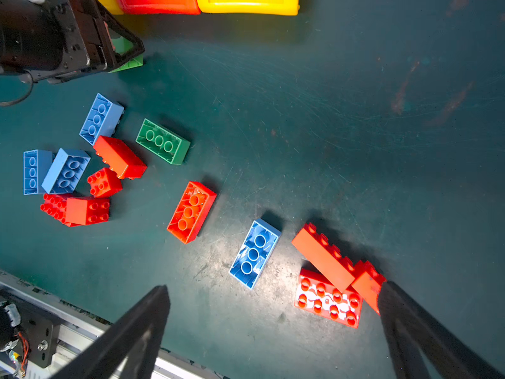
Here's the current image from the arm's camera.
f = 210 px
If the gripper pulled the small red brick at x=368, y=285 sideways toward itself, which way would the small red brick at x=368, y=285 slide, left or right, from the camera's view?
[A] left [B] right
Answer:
[A]
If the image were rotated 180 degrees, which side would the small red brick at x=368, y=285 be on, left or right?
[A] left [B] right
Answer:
[A]
